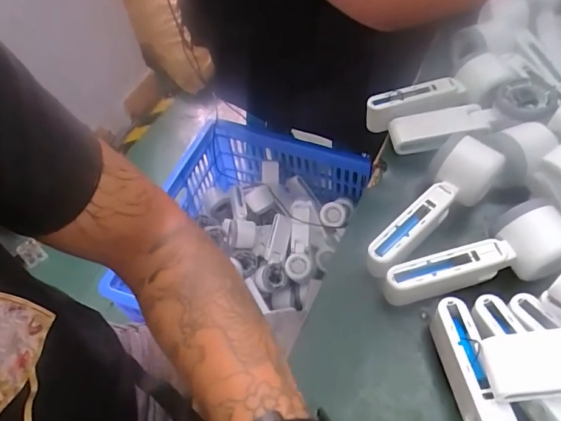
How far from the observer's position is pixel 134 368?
0.46 m

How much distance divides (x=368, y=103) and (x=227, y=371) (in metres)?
0.32

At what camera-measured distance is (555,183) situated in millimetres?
379

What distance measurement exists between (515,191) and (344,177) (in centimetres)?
51.0

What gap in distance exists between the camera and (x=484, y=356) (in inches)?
12.03

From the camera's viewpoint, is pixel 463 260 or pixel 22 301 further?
pixel 463 260

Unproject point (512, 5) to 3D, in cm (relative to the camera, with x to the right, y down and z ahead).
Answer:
(26.7, -23.6, 50.3)

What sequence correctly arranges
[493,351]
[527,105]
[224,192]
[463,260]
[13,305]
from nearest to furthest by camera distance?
[13,305] < [493,351] < [463,260] < [527,105] < [224,192]

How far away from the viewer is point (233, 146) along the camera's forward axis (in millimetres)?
955

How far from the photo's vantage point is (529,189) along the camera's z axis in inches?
16.25

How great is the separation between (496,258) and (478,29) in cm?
29.6

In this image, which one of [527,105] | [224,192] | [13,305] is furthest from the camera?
[224,192]

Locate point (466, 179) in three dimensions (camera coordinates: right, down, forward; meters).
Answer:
(0.173, -0.029, 0.406)

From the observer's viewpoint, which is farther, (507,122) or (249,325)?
(507,122)

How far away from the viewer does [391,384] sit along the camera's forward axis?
1.133 ft

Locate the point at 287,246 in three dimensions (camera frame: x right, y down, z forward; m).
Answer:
(0.015, 0.072, 0.884)

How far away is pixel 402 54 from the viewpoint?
64.7cm

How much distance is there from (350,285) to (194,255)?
15.3 cm

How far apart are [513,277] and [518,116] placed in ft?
0.56

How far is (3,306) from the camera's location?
256mm

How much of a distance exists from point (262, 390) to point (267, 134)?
26.87 inches

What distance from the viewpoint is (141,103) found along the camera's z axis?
126.1cm
